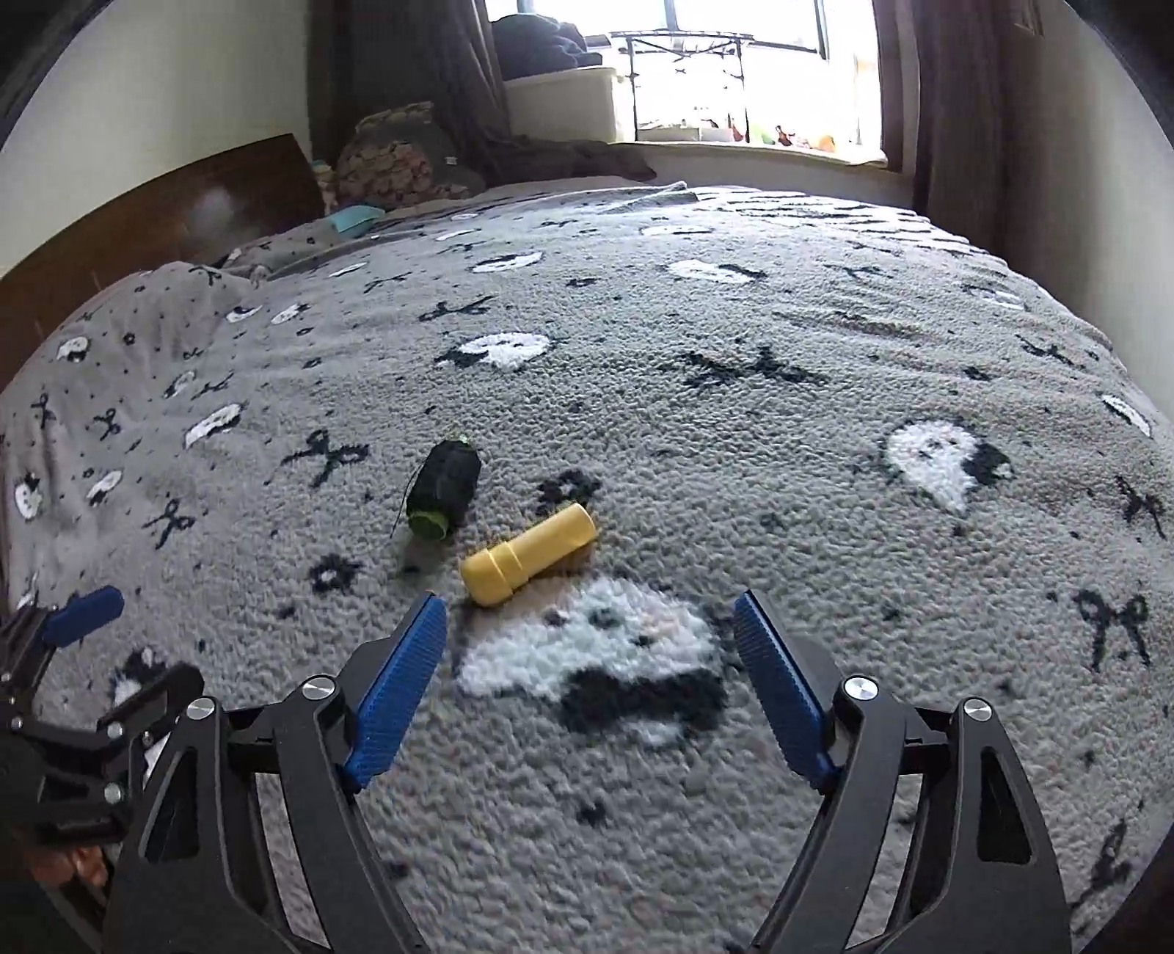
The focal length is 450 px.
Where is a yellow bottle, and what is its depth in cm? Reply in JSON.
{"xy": [499, 571], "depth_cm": 16.5}
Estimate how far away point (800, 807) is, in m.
0.098
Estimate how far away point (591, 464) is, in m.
0.223
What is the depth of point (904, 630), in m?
0.132
